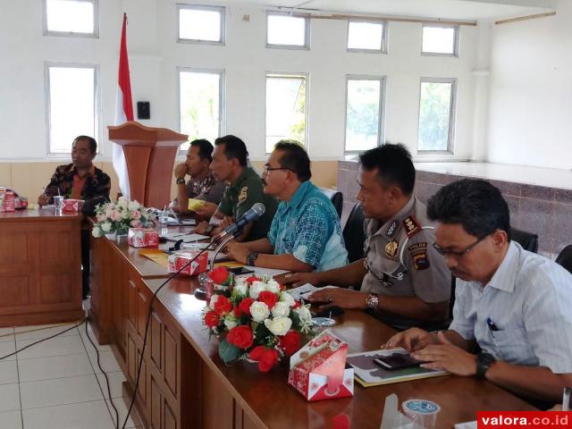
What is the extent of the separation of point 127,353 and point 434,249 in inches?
67.7

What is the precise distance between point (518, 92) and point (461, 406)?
886cm

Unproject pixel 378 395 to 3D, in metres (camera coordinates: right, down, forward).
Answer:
(0.21, 0.41, 1.41)

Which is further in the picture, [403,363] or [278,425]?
[403,363]

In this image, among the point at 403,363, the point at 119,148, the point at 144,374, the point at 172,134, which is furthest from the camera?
the point at 119,148

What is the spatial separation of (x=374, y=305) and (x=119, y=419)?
1430 mm

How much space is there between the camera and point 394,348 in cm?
170

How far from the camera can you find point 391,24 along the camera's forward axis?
29.6 feet

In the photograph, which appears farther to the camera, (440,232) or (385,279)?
(385,279)

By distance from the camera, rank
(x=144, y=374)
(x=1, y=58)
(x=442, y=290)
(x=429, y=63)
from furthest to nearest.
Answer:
(x=429, y=63) → (x=1, y=58) → (x=144, y=374) → (x=442, y=290)

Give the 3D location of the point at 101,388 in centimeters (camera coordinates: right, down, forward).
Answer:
(-96, 90, 322)

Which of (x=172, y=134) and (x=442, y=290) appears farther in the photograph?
(x=172, y=134)

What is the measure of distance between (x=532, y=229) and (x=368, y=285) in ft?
10.1

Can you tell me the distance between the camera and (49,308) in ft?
14.0

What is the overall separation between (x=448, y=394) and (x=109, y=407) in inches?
80.9

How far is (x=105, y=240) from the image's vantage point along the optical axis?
363cm

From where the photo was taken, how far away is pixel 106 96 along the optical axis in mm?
7570

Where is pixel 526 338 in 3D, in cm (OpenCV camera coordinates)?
(61, 31, 157)

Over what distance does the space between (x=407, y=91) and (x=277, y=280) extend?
744 centimetres

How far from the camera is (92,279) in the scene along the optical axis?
421 cm

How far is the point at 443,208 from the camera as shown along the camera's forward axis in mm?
1576

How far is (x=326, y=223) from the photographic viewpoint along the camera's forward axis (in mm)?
2613

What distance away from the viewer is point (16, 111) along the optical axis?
721 centimetres
